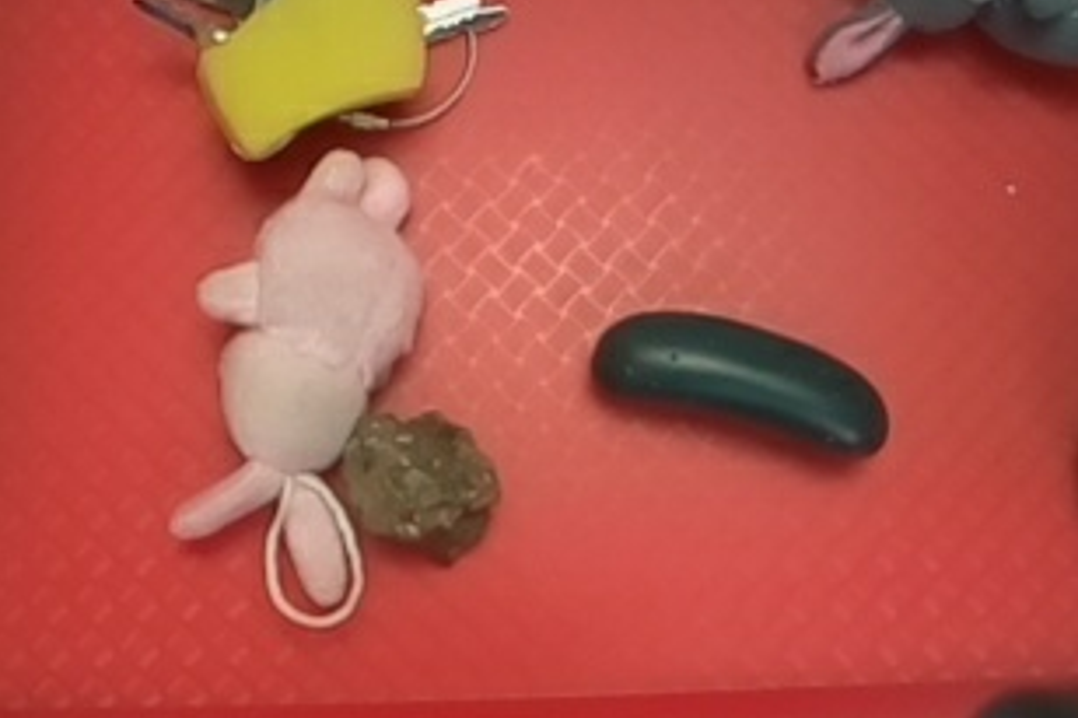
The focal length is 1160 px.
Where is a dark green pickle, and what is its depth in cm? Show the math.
Position in the image: (736, 383)
Edge pixels: (596, 340), (888, 413)
Span in pixels = √((888 - 596)² + (413 - 340)²) = 301 px
Actual span ≈ 7.5 cm
Depth = focal length · actual span / span in pixels = 1160 · 7.5 / 301 = 28.9 cm
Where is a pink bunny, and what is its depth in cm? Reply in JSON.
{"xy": [313, 337], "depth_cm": 27.4}
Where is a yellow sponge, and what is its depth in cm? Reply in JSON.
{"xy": [313, 36], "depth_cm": 27.9}
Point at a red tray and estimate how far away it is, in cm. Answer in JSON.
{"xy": [523, 716], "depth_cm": 28.7}
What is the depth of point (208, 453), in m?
0.30
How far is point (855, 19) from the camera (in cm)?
30.2
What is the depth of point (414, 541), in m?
0.29
